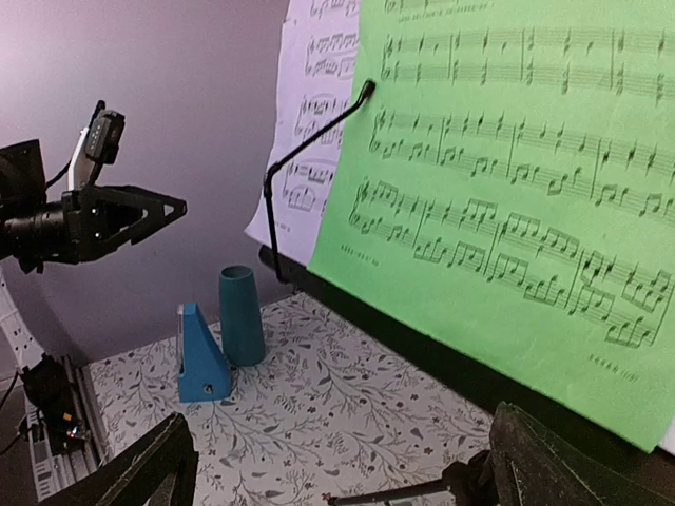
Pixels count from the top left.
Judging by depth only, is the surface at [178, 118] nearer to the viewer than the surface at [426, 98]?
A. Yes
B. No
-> B
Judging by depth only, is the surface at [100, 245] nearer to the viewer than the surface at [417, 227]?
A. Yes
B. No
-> B
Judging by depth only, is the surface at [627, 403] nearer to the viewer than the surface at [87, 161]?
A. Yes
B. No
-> A
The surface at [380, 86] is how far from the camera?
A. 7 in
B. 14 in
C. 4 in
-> A
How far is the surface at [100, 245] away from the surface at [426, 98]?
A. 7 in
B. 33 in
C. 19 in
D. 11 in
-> D
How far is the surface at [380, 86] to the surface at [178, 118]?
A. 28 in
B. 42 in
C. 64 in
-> A
